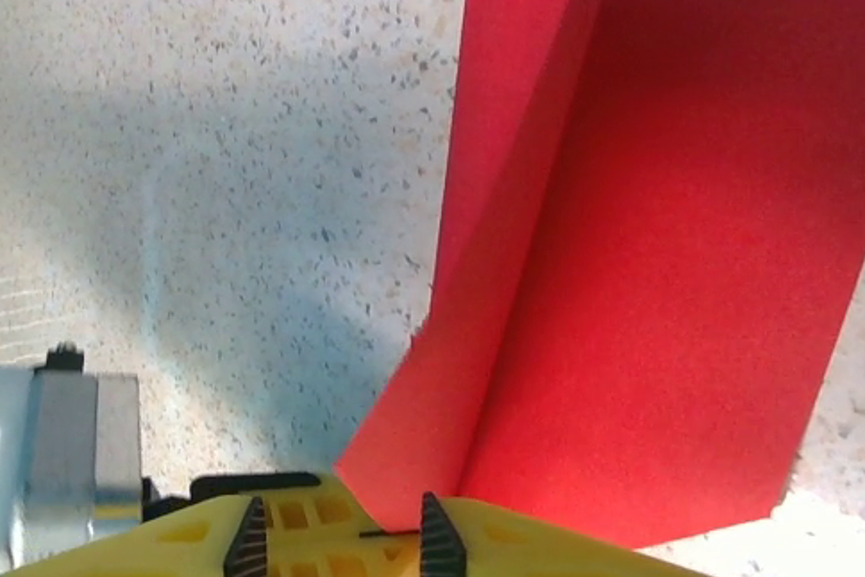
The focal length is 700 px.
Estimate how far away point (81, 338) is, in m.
0.449
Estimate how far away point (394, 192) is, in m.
0.204
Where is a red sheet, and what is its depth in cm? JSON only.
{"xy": [706, 192], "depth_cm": 13.4}
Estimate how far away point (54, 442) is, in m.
0.138
